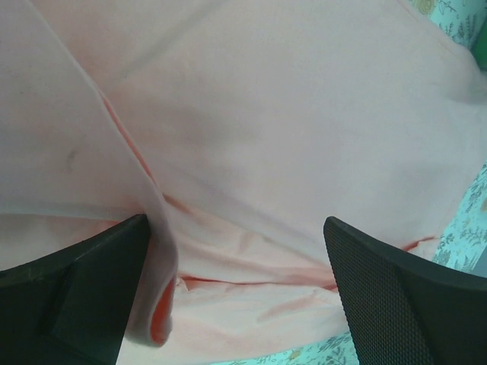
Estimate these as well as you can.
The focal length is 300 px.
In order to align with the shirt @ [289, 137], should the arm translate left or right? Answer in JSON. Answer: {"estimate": "right"}
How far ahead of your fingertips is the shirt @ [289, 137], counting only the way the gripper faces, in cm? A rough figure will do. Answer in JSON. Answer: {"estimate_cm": 8}
